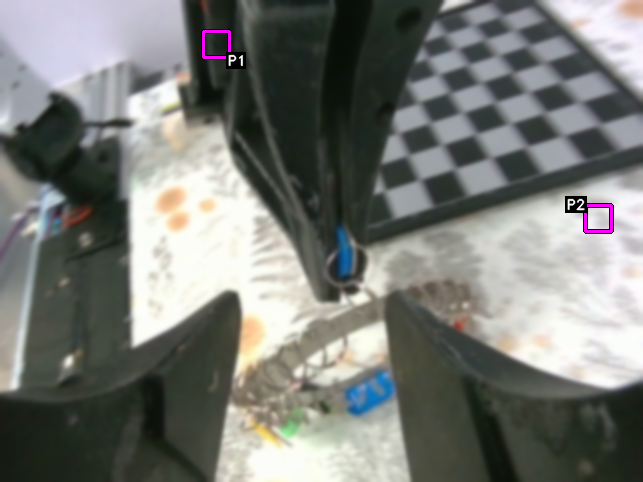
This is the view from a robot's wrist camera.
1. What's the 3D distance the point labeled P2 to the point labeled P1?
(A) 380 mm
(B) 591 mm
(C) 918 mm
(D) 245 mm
A
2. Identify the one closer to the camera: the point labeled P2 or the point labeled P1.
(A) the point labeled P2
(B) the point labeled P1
B
